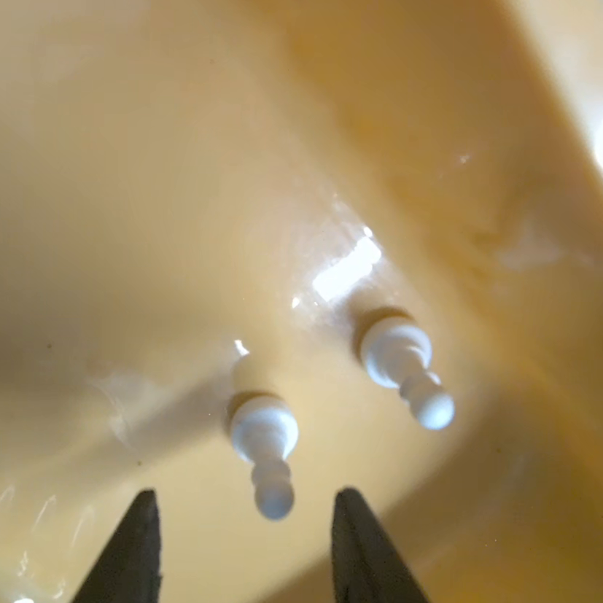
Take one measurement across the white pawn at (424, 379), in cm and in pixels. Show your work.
Physical size ≈ 2.3 cm
Opposite edges: (370, 328), (454, 408)
Apparent size = sqrt((454 - 370)^2 + (408 - 328)^2) = 116 px
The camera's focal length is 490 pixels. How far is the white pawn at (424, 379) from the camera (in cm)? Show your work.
Distance from the camera = focal length * physical size / apparent size = 490 * 2.3 / 116 = 9.7 cm
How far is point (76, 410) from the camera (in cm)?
11.5
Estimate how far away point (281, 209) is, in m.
0.10
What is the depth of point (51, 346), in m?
0.11
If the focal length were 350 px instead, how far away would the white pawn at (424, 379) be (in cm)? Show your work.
Distance from the camera = focal length * physical size / apparent size = 350 * 2.3 / 116 = 6.9 cm
